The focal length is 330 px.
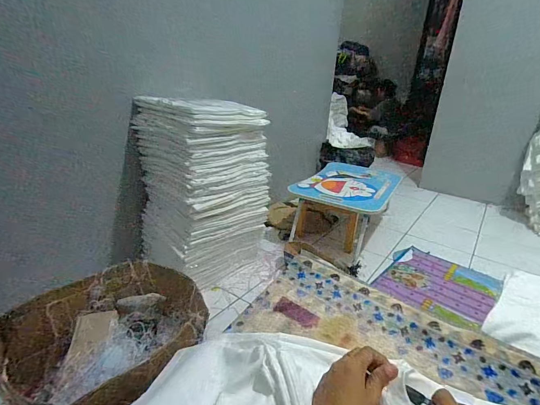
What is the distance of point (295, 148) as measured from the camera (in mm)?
1986

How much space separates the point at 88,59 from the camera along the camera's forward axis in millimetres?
895

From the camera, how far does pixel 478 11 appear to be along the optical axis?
194.3 centimetres

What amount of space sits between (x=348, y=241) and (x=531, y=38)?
1723mm

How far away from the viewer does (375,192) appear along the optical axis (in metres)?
1.415

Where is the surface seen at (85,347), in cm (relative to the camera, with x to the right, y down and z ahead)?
(-33.2, 26.2, 60.3)

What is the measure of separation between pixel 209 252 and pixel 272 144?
3.250ft

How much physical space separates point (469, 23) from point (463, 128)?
0.693 metres

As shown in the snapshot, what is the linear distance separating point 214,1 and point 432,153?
1919mm

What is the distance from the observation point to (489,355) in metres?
0.441

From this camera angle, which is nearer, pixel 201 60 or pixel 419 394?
pixel 419 394

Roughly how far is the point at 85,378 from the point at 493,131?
8.705ft

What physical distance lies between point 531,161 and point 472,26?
0.953 m

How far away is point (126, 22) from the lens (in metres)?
1.043

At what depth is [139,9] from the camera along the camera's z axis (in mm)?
1104

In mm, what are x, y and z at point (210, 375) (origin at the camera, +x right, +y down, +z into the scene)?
(-76, 223, 427)

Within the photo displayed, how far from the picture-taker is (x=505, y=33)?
6.409 feet

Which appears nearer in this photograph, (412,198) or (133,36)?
(133,36)

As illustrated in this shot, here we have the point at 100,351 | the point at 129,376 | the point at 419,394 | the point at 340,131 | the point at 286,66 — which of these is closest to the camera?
the point at 419,394

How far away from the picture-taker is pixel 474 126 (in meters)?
2.288

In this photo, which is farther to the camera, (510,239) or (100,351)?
(510,239)

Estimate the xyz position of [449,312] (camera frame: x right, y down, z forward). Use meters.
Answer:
(0.602, 0.367, 1.064)

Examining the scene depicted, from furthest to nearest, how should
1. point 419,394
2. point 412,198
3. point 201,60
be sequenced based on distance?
1. point 412,198
2. point 201,60
3. point 419,394
